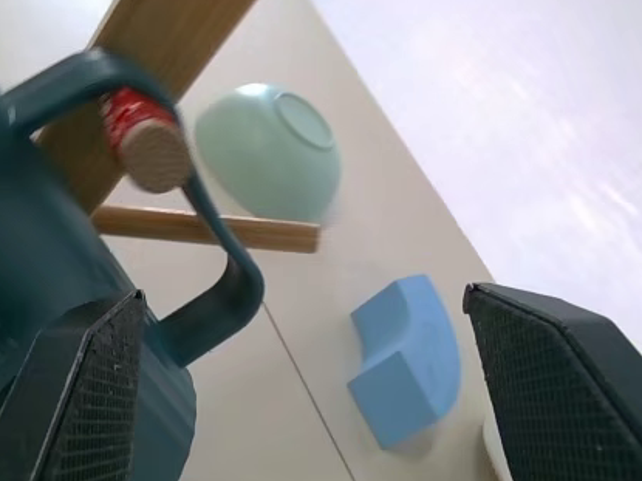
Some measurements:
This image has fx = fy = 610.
Operator: For the handle near <237, 285> and point <294, 350>, which is farther from the camera?
Robot: point <294, 350>
Operator: Tell me the distance from the camera to point <186, 313>. (Unit: metres) Leave out the unit.
Robot: 0.158
Operator: How far apart, point to point, are point <361, 466> and the handle near <237, 285>? (Unit: metres) Leave out the unit.
Robot: 0.242
Operator: Tell me how far it is between point <625, 204> and point <294, 350>. (Unit: metres) Leave out the unit.
Robot: 0.466
Operator: How far away from the viewer does point <625, 204> sit? (Unit: metres) Leave out the unit.
Robot: 0.684
Operator: How much distance lies between point <186, 313> and point <170, 79>, point to point? (Unit: metres) Leave out the unit.
Robot: 0.059
Operator: Looking at this photo, what's the depth of point <170, 79>? (Unit: metres) Leave out the unit.
Robot: 0.138
Operator: Pick the farther one: point <361, 466> or point <463, 254>.
Robot: point <463, 254>
